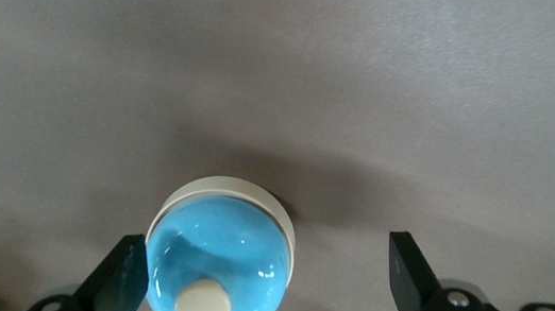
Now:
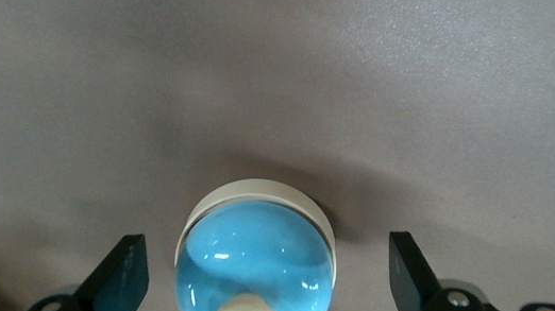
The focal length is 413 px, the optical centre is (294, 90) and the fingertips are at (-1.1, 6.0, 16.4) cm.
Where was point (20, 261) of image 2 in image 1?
[5, 258]
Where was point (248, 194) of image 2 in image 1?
[210, 190]
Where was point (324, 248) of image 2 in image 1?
[281, 239]
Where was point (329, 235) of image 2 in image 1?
[286, 226]
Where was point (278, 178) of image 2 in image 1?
[245, 174]
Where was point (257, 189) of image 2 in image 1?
[220, 185]
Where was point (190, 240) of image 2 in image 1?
[157, 231]
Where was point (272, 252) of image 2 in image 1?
[230, 242]
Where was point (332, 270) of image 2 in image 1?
[288, 259]
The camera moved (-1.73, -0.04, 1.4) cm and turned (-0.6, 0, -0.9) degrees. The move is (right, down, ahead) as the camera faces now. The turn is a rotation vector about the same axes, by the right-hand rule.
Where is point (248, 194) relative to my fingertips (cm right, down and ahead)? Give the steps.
In image 1: (210, 190)
Lens distortion: small
Without the rotation = (210, 190) rotated by (0.6, 0, 0.9) degrees = (209, 184)
Shift in x = 209 − 248 = -39 px
Pixels from centre = 209 − 294 = -85 px
Depth = (focal length × move right − pixels from centre × move ahead) ÷ shift = (413 × (-1.73) − (-85) × 1.4) ÷ (-39) = (-714.49 − (-119)) ÷ (-39) = -595.49 ÷ (-39) = 15.3 cm
Right of the camera = (x − centre x) × depth ÷ focal length = (248 − 294) × 15.3 ÷ 413 = -1.7 cm
Down from the camera = (y − centre y) × depth ÷ focal length = (194 − 90) × 15.3 ÷ 413 = 3.9 cm
From the fingertips = (right, down, depth) − fingertips = (-1.7, 3.9, 15.3) − (-1.1, 6.0, 16.4) = (-0.6, -2.1, -1.1) cm
Between the fingers? no
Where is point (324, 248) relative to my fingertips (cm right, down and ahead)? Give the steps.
In image 1: (281, 239)
Lens distortion: small
Without the rotation = (281, 239) rotated by (0.6, 0, 0.9) degrees = (279, 234)
Shift in x = 279 − 324 = -45 px
Pixels from centre = 279 − 294 = -15 px
Depth = (focal length × move right − pixels from centre × move ahead) ÷ shift = (413 × (-1.73) − (-15) × 1.4) ÷ (-45) = (-714.49 − (-21)) ÷ (-45) = -693.49 ÷ (-45) = 15.4 cm
Right of the camera = (x − centre x) × depth ÷ focal length = (324 − 294) × 15.4 ÷ 413 = 1.1 cm
Down from the camera = (y − centre y) × depth ÷ focal length = (248 − 90) × 15.4 ÷ 413 = 5.9 cm
From the fingertips = (right, down, depth) − fingertips = (1.1, 5.9, 15.4) − (-1.1, 6.0, 16.4) = (2.2, -0.1, -1.0) cm
Between the fingers? maybe
